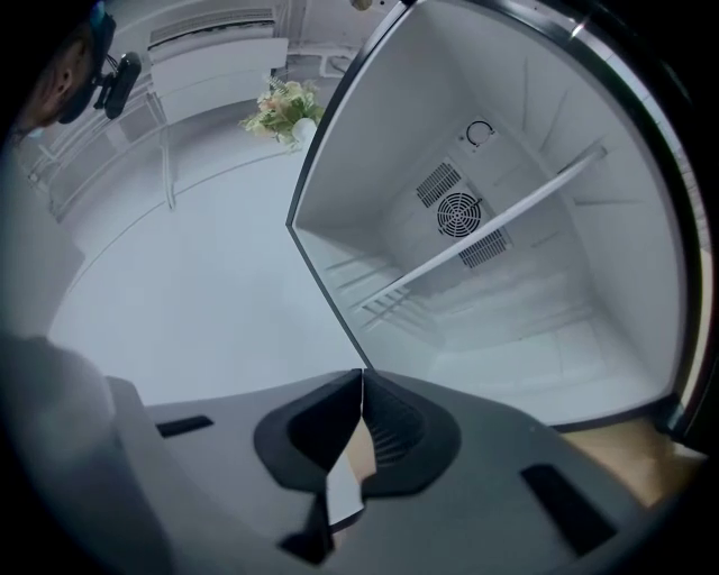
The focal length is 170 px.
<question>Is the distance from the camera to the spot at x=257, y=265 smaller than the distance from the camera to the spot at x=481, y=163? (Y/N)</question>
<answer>N</answer>
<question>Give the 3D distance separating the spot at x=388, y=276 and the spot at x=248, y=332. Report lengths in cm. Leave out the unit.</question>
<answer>64.5</answer>
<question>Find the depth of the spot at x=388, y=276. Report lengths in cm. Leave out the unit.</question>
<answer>36.9</answer>
